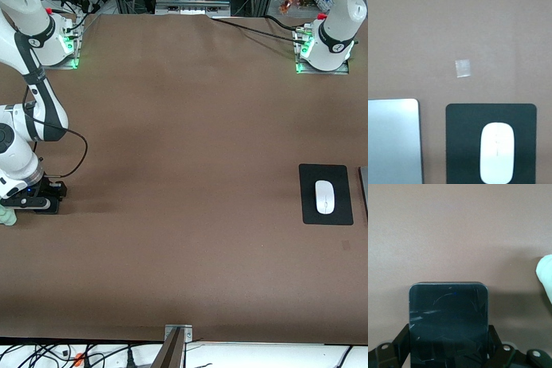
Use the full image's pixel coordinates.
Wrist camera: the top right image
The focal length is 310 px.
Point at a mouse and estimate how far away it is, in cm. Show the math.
Location: (495, 153)
Edges: (480, 154), (513, 154)
Size in pixels = 513 - 480 = 33 px
Physical size ≈ 6.1 cm
Depth = focal length · physical size / size in pixels = 310 · 6.1 / 33 = 57.3 cm
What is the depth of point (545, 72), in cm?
54.8
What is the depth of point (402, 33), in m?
0.55
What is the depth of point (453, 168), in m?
0.56
